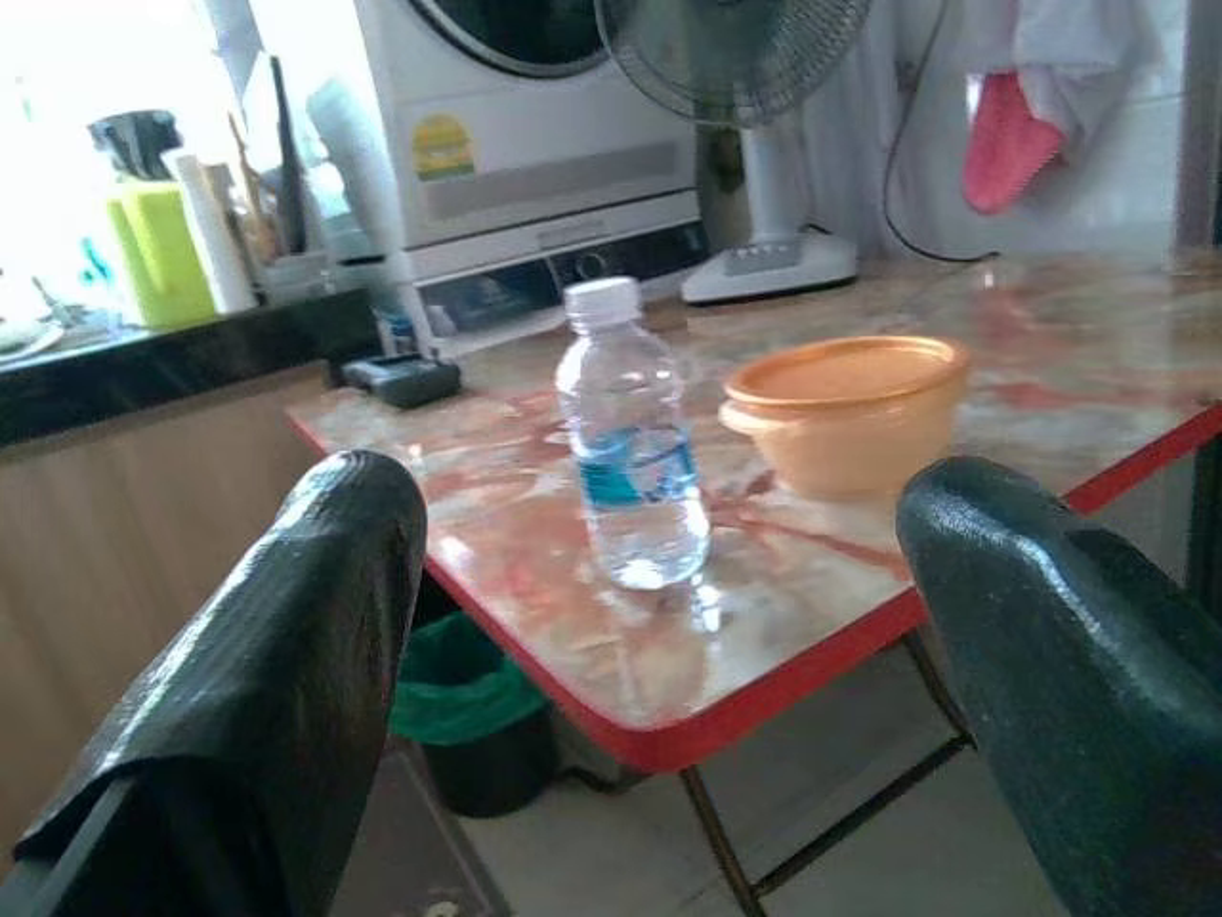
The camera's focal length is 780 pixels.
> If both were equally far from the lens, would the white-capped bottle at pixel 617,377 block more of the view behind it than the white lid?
Yes
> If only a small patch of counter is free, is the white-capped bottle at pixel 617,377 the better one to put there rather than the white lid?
No
